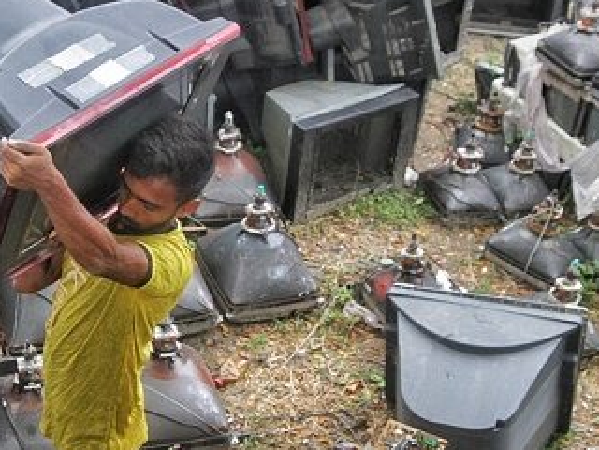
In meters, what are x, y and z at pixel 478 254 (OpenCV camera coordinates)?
(0.78, 0.13, 5.24)

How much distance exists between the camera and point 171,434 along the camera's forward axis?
380 cm

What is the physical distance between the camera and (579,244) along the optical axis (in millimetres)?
5017

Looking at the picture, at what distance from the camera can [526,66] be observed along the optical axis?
18.6ft

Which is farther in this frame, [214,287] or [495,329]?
[214,287]

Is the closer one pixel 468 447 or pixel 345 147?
pixel 468 447

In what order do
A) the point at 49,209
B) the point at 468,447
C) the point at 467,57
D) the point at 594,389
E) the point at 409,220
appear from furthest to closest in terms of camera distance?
the point at 467,57, the point at 409,220, the point at 594,389, the point at 468,447, the point at 49,209

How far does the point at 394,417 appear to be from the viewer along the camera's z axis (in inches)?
155

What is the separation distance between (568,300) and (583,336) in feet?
1.80

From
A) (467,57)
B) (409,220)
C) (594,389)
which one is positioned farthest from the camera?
(467,57)

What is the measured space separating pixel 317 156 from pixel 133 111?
2756mm

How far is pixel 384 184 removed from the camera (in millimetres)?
5545

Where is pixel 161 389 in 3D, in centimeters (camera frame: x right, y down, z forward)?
(-44, 53, 376)

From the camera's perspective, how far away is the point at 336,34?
17.2 feet

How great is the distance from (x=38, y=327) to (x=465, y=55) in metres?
3.84

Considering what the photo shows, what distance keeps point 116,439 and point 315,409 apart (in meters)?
1.48

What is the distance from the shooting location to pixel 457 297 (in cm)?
388

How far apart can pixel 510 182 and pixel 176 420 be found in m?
2.23

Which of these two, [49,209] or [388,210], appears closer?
[49,209]

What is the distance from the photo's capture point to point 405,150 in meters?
5.44

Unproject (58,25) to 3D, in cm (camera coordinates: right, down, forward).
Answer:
(-58, -48, 280)

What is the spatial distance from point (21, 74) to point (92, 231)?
56 centimetres

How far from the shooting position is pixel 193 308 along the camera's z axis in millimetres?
4416
